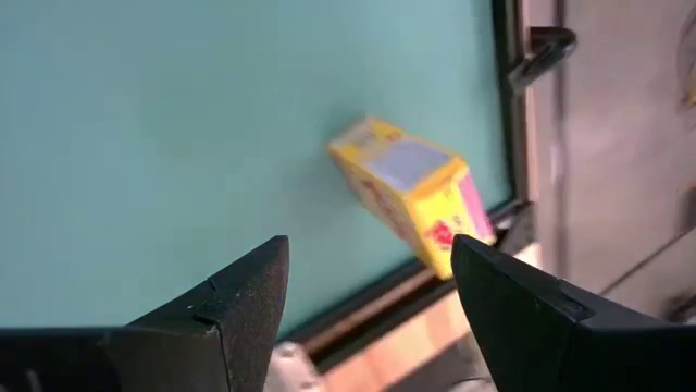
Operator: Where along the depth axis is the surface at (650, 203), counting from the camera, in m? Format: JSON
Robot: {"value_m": 2.323}
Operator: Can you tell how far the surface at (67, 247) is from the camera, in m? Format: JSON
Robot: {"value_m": 0.238}
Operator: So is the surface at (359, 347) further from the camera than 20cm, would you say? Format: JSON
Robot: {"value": true}
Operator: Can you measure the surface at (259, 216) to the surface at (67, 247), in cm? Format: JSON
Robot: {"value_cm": 13.0}
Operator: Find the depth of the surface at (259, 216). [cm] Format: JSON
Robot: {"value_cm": 28.8}
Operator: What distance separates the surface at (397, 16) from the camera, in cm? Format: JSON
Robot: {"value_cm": 27.6}
